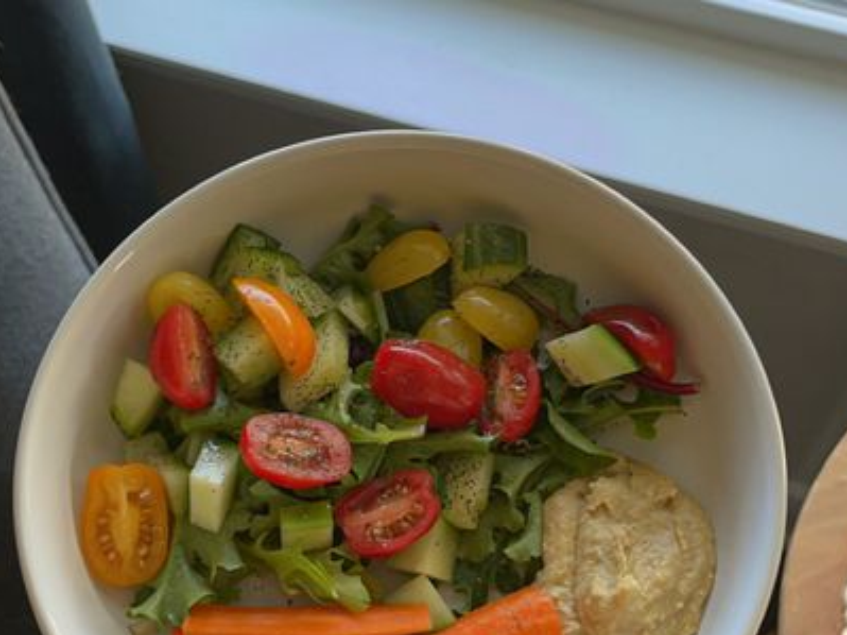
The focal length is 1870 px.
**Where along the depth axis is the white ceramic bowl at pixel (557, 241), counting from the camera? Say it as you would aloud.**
fifty-three centimetres

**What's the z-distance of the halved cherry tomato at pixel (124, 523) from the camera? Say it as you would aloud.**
fifty-two centimetres

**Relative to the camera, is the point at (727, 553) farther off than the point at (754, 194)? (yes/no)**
no

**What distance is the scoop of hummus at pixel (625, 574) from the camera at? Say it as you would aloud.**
fifty-two centimetres

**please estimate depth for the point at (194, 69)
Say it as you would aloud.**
sixty-eight centimetres

